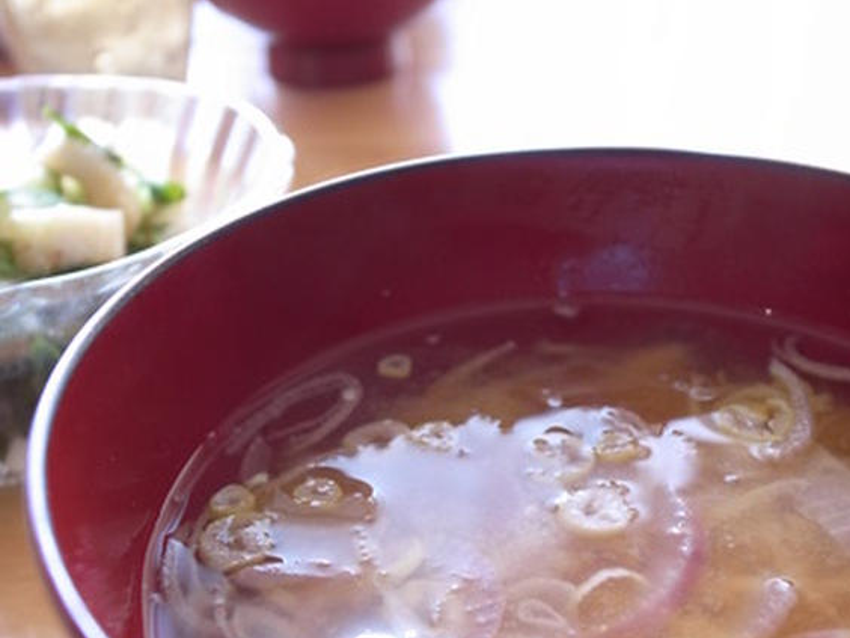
- how far away is the spot at (x=614, y=273) from the camera in this shot
- From the lens, the spot at (x=614, y=273) is about 30.3cm away.
- The cubed white vegetable at pixel (x=100, y=178): more than 20cm from the lens or not? Answer yes or no.
- yes
- How far does the camera sit from the spot at (x=407, y=138)?
- The depth of the spot at (x=407, y=138) is 40.9cm.
- Camera-to-spot at (x=573, y=281) range?
- The spot at (x=573, y=281) is at a depth of 30.4cm.
- Report the point-to-point distance between the cubed white vegetable at pixel (x=100, y=178) and the spot at (x=763, y=319).
- Going straight from the cubed white vegetable at pixel (x=100, y=178) to the spot at (x=763, y=319) covers 12.1cm.
